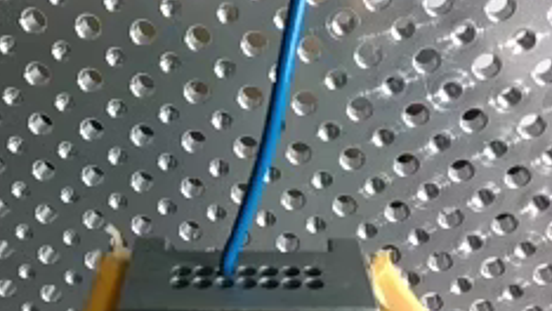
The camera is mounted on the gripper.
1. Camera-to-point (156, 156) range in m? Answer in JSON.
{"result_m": 0.274}
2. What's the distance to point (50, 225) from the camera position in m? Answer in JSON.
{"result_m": 0.290}
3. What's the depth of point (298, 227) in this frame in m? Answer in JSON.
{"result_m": 0.283}
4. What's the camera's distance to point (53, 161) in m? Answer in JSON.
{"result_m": 0.278}
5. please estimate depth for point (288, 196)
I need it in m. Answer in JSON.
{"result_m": 0.282}
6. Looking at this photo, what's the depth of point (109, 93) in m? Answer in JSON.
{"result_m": 0.264}
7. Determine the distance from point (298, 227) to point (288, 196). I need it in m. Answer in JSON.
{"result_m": 0.013}
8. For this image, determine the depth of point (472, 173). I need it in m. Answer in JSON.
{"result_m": 0.270}
